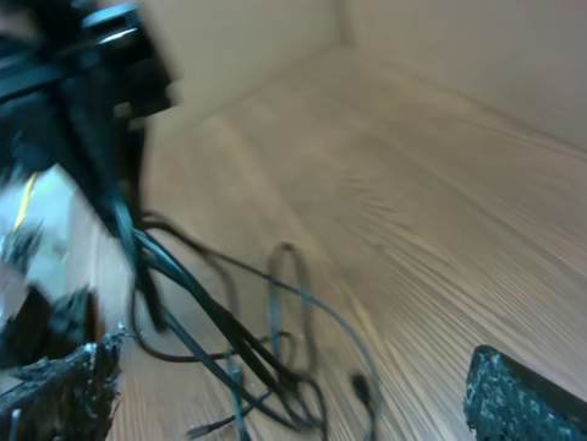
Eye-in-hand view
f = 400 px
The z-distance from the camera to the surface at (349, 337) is 46.9 centimetres.
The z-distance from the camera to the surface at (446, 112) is 70.2 centimetres.
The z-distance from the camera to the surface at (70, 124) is 19.5 centimetres.
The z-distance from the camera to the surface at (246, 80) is 102.0 centimetres.
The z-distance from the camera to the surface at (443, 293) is 46.5 centimetres.
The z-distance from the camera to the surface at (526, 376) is 7.5 centimetres.
